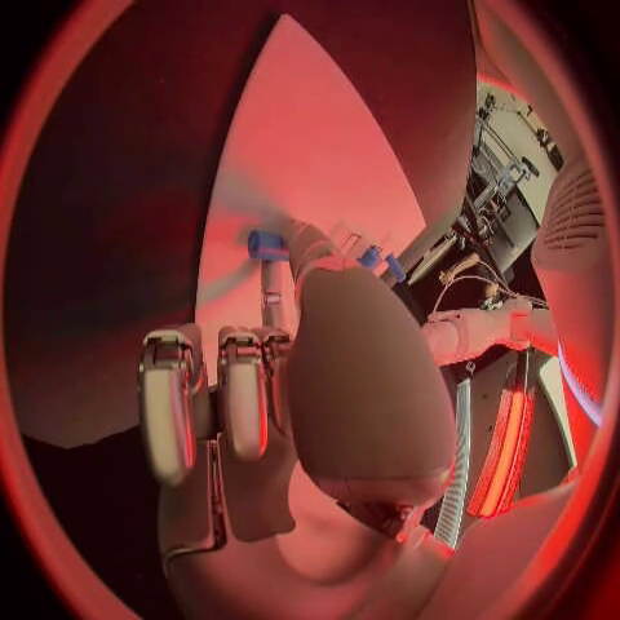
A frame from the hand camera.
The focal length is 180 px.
the point at 150,308 distance to camera (centimetres) ... 10
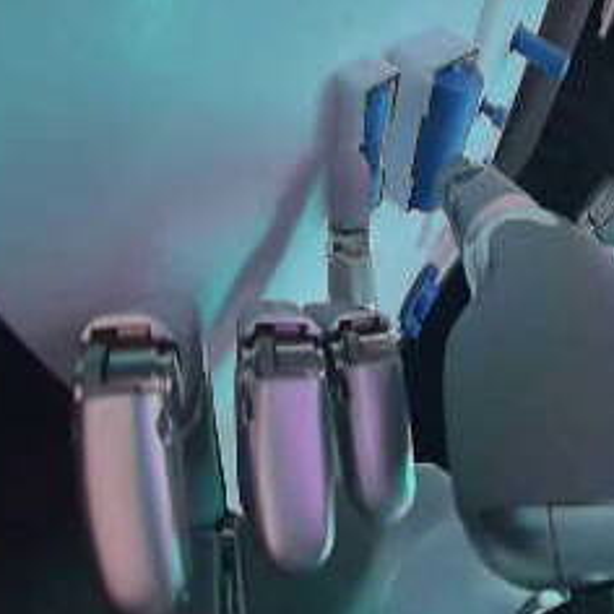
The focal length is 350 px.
the point at 193,256 distance to camera (centimetres) ... 11
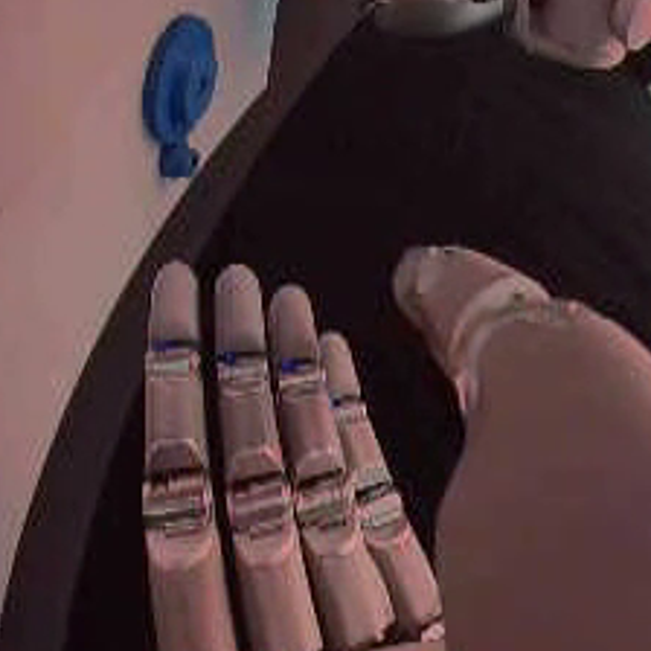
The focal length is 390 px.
the point at 466,184 distance to camera (centimetres) ... 101
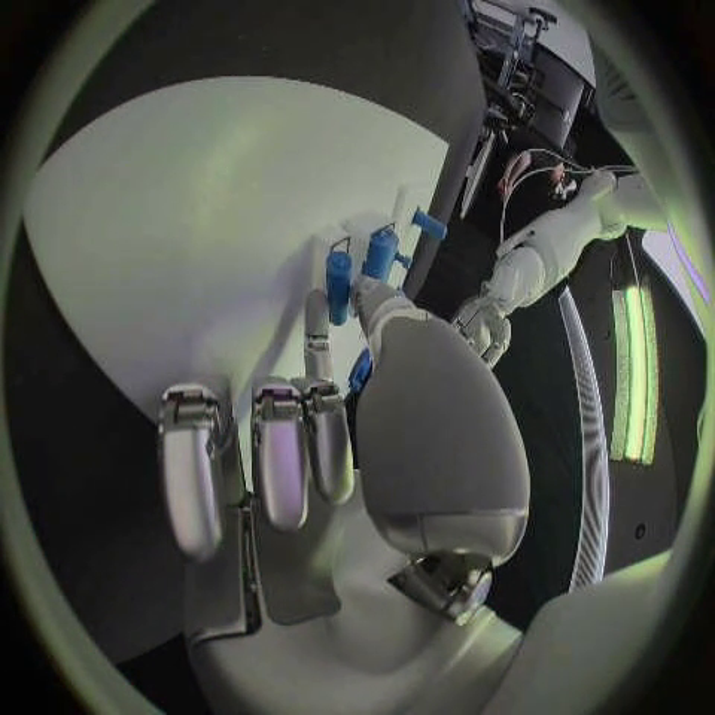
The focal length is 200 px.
the point at 367,178 distance to camera (centimetres) ... 12
